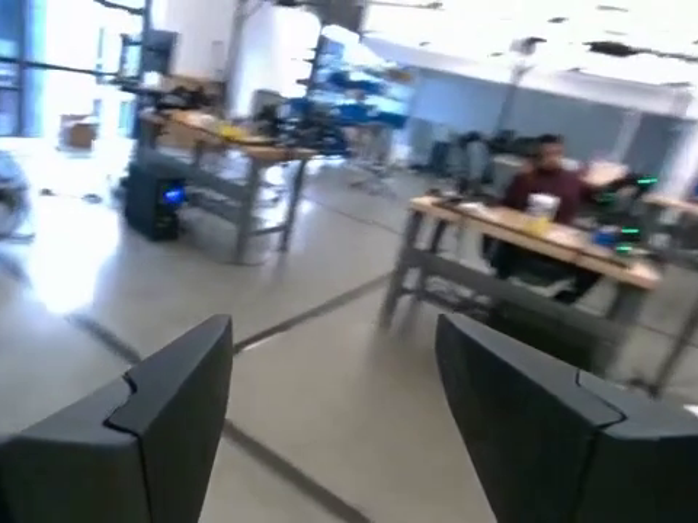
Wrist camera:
* **person position in the image:** (541, 183)
* **lens-to-point (479, 79) distance:** 16 feet
